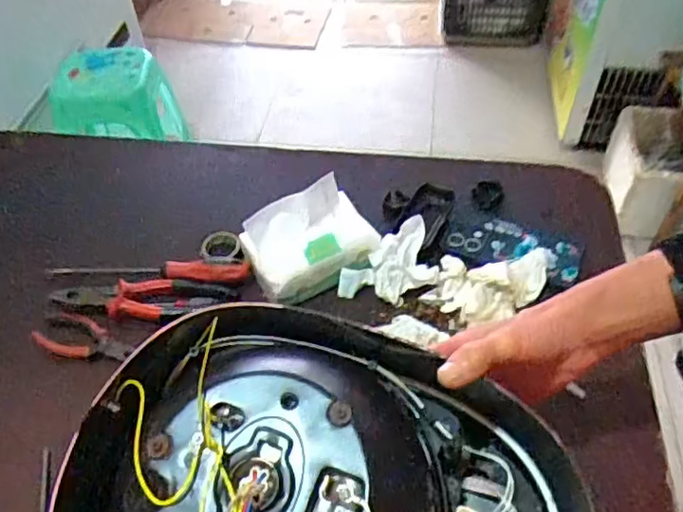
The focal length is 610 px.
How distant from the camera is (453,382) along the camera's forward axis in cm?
41.9

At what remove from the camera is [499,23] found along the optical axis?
2430mm

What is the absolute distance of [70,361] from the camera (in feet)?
2.180

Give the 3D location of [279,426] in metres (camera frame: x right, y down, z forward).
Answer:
(-0.040, 0.109, 0.393)

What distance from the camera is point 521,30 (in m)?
2.517

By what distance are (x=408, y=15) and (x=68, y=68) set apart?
1.480 m

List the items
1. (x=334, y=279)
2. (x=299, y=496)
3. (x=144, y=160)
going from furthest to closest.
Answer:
(x=144, y=160) > (x=334, y=279) > (x=299, y=496)

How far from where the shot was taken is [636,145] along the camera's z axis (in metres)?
1.759

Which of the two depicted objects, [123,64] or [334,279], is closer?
[334,279]

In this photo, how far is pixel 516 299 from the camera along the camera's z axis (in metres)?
0.676

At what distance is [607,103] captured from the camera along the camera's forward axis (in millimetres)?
1845

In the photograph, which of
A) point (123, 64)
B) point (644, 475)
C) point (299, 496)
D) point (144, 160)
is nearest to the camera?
point (299, 496)

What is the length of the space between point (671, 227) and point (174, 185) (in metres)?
1.265

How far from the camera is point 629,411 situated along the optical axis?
58.9 centimetres

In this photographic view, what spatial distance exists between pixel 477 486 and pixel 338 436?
153 mm

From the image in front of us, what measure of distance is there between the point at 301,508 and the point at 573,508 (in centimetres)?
23.3

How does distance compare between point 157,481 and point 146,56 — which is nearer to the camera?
point 157,481

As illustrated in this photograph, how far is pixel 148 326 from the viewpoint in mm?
680

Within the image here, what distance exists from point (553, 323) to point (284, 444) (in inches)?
8.23

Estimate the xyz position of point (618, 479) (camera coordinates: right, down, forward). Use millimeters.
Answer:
(260, 209, 573)

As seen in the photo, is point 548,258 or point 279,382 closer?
point 279,382

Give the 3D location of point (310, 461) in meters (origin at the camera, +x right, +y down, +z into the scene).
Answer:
(-0.019, 0.128, 0.382)

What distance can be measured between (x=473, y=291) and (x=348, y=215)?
0.561 feet
